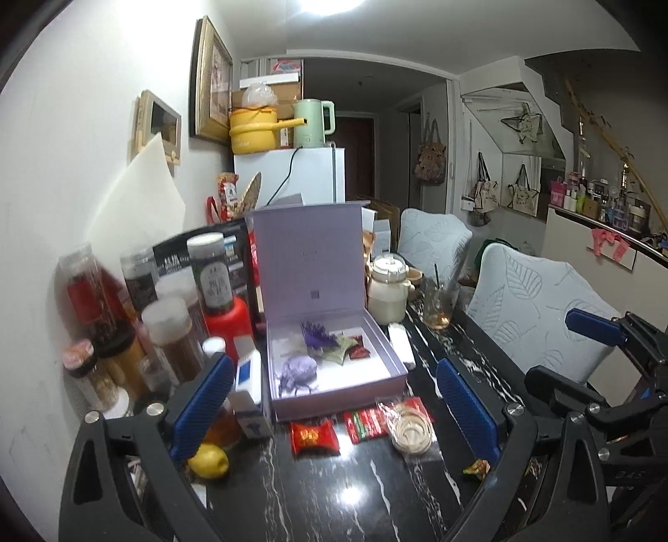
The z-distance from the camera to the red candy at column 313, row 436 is 31 centimeters.
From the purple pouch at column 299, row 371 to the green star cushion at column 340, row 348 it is 11 centimeters.
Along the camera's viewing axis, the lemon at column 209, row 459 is 24 centimeters out.
